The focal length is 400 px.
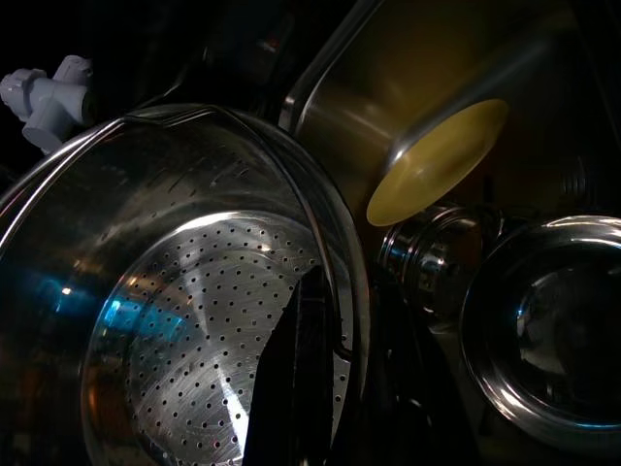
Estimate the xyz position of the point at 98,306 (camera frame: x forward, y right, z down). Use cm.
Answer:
(17.3, -9.6, 3.5)

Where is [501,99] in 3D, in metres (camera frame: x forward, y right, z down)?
(0.476, 0.231, -0.158)

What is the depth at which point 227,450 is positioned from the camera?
0.458ft

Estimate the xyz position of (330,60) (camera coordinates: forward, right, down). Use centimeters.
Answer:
(51.7, 2.3, -22.3)

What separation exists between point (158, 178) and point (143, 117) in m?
0.028

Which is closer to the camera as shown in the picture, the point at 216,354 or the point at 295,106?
the point at 216,354

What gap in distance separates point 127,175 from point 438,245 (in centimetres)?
39.4

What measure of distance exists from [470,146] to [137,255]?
415mm

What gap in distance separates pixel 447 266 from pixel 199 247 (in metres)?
0.359

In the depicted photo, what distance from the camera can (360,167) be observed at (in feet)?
1.919

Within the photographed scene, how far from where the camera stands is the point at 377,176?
599 millimetres

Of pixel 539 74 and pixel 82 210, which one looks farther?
pixel 539 74

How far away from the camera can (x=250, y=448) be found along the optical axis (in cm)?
6.2

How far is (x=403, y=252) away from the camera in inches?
19.20

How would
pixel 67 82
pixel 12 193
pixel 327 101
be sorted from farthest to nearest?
pixel 327 101 > pixel 67 82 > pixel 12 193

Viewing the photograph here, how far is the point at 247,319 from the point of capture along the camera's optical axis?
154mm

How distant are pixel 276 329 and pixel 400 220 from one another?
1.377ft

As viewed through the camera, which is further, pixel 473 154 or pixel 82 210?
pixel 473 154

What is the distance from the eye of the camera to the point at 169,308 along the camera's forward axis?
0.559 ft

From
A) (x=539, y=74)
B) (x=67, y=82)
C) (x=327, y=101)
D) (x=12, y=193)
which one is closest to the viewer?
(x=12, y=193)

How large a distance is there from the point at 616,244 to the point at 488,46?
0.294m

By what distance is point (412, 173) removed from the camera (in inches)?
21.96

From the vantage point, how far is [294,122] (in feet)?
1.865
